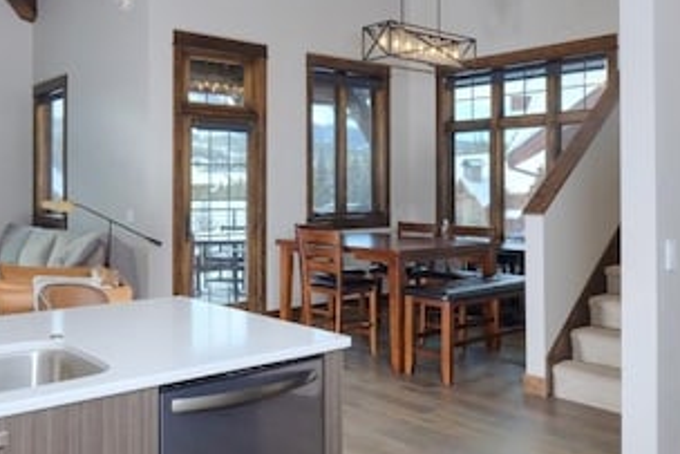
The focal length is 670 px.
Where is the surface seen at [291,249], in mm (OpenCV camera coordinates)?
(-451, 185, 5927)

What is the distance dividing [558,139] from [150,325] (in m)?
5.51

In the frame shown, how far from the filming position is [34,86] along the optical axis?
698cm

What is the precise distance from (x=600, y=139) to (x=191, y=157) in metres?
3.16

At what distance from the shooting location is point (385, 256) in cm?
487

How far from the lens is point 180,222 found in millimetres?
5657

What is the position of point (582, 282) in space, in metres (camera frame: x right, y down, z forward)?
(1.57, 0.36, 4.99)

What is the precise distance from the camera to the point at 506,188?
726 cm

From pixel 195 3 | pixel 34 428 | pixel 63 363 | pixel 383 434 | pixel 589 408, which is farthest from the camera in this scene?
pixel 195 3

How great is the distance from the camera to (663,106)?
9.61ft

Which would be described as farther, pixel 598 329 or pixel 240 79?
pixel 240 79

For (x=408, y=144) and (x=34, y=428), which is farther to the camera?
(x=408, y=144)

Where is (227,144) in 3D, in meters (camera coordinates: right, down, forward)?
(-1.06, -0.77, 6.09)

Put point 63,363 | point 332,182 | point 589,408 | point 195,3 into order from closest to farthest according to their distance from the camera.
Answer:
point 63,363 < point 589,408 < point 195,3 < point 332,182

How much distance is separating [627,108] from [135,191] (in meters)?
3.89

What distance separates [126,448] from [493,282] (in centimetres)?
389

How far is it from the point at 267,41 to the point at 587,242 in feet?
10.5

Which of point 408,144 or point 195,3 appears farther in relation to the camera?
point 408,144

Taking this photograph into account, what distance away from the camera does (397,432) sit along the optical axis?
149 inches

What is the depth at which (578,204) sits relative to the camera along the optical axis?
4902 mm

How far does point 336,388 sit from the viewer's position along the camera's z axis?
212 cm

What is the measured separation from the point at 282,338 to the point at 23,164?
6.10m

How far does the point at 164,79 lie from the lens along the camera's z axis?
5.42 meters
